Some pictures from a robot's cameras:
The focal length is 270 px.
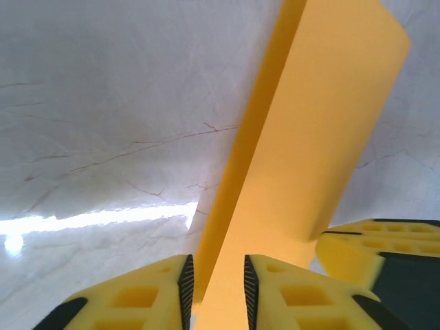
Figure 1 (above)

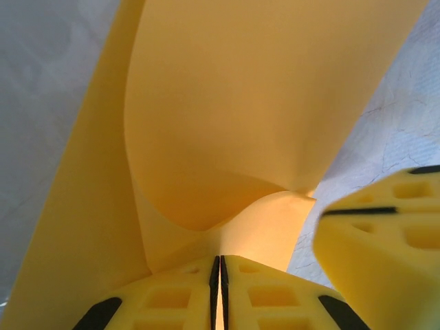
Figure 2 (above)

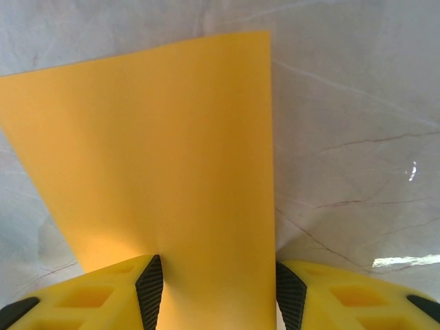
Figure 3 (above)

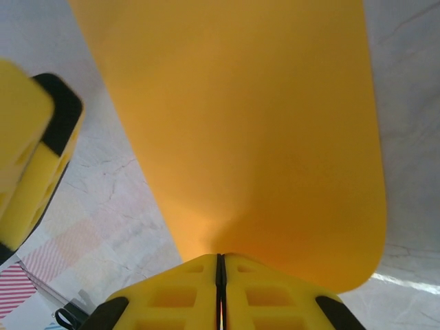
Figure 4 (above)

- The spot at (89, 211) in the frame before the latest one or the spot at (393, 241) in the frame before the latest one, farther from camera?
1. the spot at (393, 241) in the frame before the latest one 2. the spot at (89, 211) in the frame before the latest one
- 2. the spot at (89, 211) in the frame before the latest one
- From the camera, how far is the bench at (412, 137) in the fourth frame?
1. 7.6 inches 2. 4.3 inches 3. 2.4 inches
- 3. 2.4 inches
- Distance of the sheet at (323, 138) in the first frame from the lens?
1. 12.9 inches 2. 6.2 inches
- 2. 6.2 inches
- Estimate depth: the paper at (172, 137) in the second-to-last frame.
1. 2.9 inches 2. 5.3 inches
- 1. 2.9 inches
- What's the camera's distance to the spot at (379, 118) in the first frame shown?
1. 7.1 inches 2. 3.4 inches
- 1. 7.1 inches
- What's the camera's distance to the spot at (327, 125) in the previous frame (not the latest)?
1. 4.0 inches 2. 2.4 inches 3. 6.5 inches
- 2. 2.4 inches
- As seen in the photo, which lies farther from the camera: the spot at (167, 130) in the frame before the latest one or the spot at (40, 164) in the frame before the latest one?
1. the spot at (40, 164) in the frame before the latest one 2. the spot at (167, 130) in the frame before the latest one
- 1. the spot at (40, 164) in the frame before the latest one
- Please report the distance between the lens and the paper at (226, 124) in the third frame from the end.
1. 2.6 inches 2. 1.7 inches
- 1. 2.6 inches
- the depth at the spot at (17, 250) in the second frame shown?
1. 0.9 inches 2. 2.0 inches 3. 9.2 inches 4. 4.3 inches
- 2. 2.0 inches
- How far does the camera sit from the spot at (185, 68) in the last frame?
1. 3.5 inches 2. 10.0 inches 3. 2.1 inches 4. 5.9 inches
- 1. 3.5 inches
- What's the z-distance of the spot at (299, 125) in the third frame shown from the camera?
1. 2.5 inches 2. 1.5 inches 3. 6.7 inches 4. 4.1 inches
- 1. 2.5 inches
